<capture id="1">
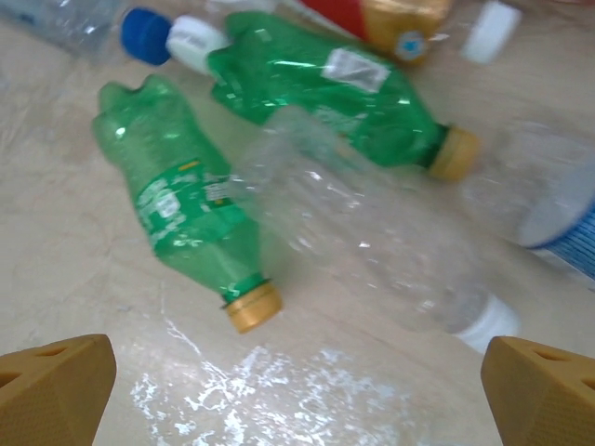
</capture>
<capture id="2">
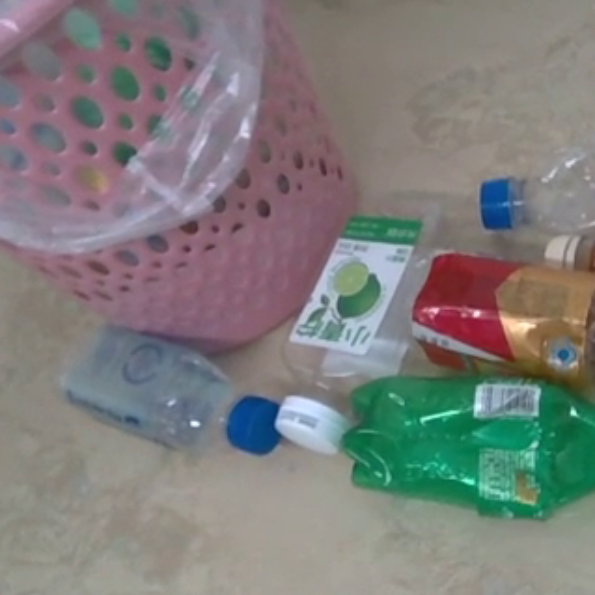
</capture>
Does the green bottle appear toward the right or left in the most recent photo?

right

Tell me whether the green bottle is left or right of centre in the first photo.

left

